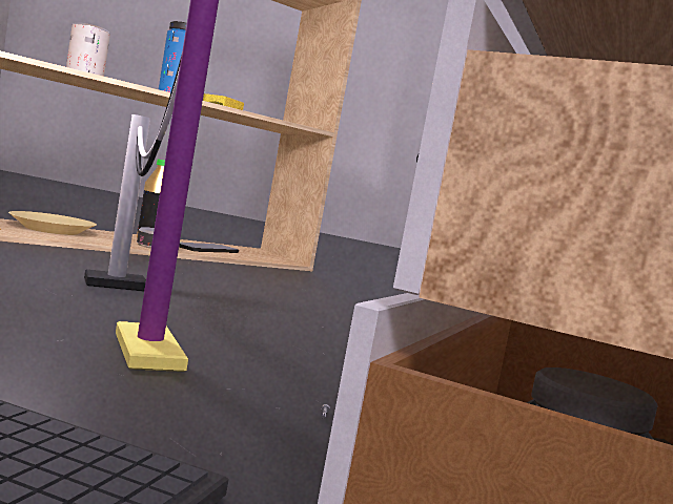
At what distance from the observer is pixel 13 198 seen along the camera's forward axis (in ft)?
6.292

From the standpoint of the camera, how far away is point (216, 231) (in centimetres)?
206.4

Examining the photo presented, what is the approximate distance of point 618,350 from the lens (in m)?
0.584

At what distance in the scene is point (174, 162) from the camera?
0.626 metres

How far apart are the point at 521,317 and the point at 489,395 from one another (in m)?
0.037

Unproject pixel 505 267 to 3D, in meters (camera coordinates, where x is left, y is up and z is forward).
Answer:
(-0.071, -0.006, 0.277)

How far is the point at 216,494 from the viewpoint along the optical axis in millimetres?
377

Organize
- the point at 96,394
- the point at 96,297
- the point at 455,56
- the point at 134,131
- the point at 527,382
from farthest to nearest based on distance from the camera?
the point at 134,131
the point at 96,297
the point at 527,382
the point at 96,394
the point at 455,56

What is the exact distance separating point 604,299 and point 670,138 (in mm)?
67

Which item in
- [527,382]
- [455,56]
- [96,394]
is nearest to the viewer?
[455,56]

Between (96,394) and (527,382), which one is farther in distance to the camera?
(527,382)

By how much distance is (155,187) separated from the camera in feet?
4.721

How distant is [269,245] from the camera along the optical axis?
1.680m

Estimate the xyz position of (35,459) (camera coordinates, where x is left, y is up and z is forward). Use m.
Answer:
(0.165, -0.114, 0.361)

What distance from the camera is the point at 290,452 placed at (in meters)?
0.477

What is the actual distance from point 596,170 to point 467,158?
52 mm

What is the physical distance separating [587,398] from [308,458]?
0.231 meters

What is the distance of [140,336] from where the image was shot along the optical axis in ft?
2.113

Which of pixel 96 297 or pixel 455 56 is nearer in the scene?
pixel 455 56

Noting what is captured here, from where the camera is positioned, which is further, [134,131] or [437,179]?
[134,131]

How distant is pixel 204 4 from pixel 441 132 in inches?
16.09

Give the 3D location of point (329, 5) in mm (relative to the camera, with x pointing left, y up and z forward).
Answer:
(16, 582, 1556)

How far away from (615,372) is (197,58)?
477 mm
